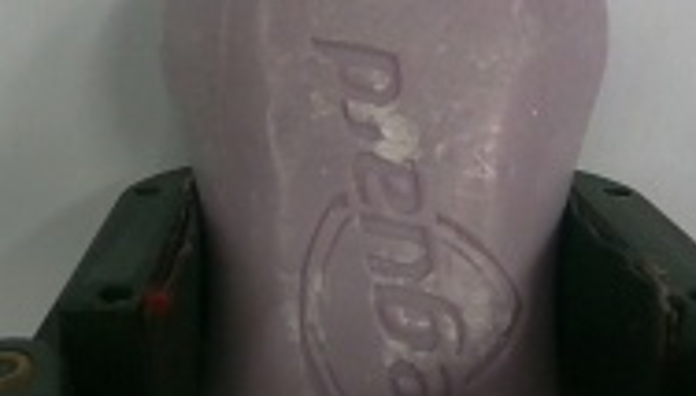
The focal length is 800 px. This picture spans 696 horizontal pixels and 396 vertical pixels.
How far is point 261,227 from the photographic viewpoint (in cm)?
7.6

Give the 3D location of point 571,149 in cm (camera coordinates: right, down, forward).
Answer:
(2.3, -0.5, 8.5)

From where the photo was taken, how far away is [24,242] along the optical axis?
11.0 cm

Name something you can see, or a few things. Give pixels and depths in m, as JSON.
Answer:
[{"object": "pale lilac soap bar", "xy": [386, 223], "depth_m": 0.074}]

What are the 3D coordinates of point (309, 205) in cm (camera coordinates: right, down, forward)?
(-0.4, 0.1, 7.4)

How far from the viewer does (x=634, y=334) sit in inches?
2.93

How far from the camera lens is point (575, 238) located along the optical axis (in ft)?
0.281

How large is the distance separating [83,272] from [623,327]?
2.00 inches

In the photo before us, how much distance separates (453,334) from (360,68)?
2.6 centimetres

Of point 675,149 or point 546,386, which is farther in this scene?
point 675,149

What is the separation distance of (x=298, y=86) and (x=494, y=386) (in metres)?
0.034

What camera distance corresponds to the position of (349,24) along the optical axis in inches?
2.93

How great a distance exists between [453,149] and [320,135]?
0.041ft

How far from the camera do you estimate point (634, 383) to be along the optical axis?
74mm

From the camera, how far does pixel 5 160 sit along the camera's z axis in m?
0.110

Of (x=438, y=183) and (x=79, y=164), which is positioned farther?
(x=79, y=164)

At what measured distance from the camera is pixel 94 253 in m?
0.077
